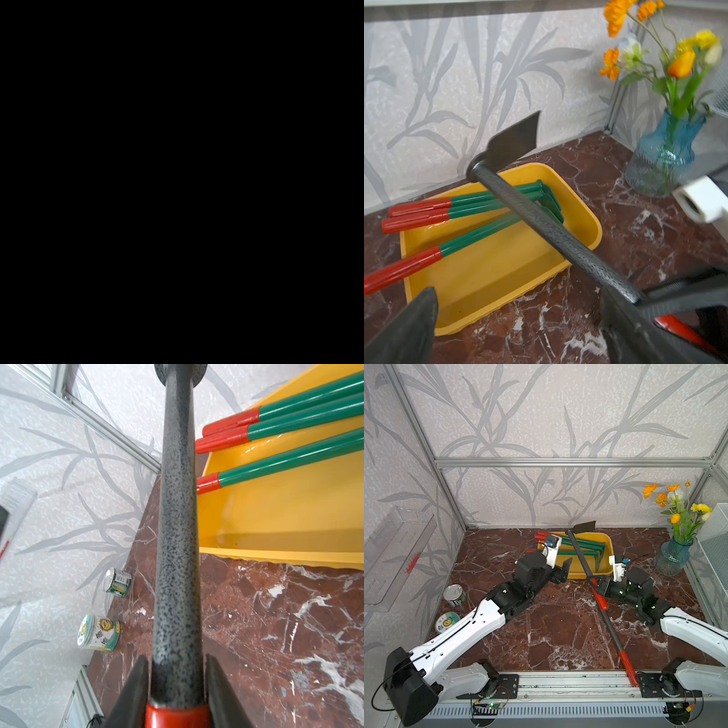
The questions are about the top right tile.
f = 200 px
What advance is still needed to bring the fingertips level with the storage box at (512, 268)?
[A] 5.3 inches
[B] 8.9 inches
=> [B]
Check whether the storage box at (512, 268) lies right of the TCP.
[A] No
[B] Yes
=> [A]
